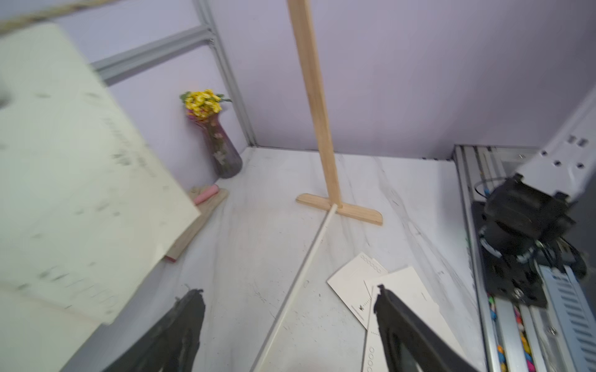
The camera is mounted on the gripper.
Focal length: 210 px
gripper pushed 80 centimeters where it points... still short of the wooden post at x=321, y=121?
No.
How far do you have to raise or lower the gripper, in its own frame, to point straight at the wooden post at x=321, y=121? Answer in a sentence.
Moving 0.9 centimeters up aligns it.
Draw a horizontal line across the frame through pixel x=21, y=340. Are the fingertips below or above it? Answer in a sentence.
The fingertips appear above pixel x=21, y=340 in the frame.
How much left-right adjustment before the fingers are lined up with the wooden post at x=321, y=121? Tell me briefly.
Should be 5.2 centimeters right.
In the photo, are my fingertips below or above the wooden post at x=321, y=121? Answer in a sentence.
The fingertips appear below the wooden post at x=321, y=121 in the photo.
